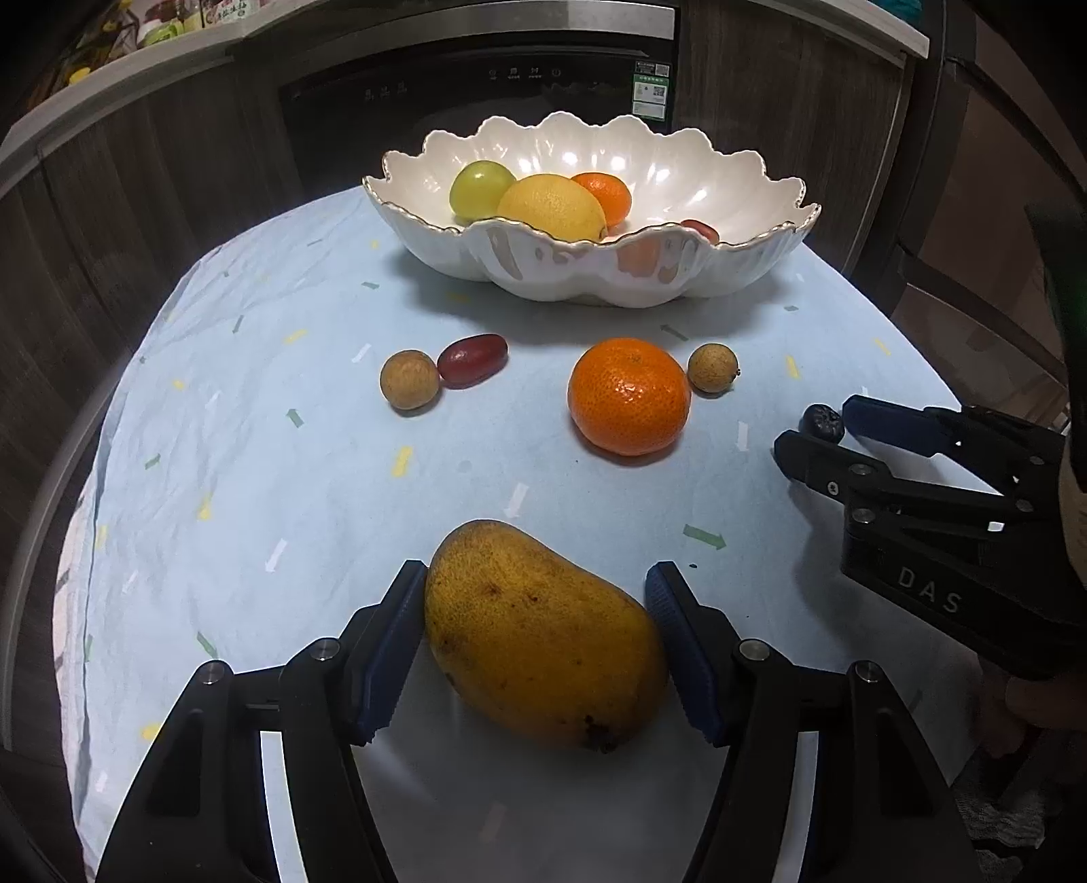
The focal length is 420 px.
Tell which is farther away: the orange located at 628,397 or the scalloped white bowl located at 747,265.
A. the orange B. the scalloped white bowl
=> B
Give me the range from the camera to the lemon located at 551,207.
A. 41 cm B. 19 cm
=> B
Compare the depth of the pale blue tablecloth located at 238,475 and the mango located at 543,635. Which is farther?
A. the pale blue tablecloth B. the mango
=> A
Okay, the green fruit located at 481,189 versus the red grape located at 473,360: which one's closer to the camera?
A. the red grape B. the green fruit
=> A
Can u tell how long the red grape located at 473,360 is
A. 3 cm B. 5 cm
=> A
